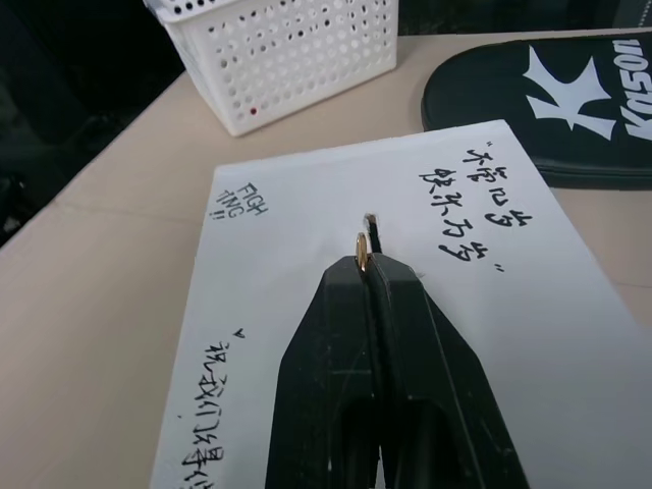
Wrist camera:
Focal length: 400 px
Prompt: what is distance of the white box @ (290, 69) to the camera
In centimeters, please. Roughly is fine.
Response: about 32 centimeters

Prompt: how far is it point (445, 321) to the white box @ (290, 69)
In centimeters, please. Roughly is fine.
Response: about 29 centimeters

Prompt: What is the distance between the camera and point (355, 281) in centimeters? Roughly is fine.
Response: about 8 centimeters

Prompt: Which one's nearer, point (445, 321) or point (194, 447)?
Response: point (445, 321)

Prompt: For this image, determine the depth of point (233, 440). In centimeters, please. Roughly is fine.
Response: about 9 centimeters

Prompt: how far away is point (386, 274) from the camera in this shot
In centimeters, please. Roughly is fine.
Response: about 8 centimeters

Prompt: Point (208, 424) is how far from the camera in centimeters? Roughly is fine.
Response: about 9 centimeters

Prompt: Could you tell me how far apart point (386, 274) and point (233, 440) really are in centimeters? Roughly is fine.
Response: about 5 centimeters

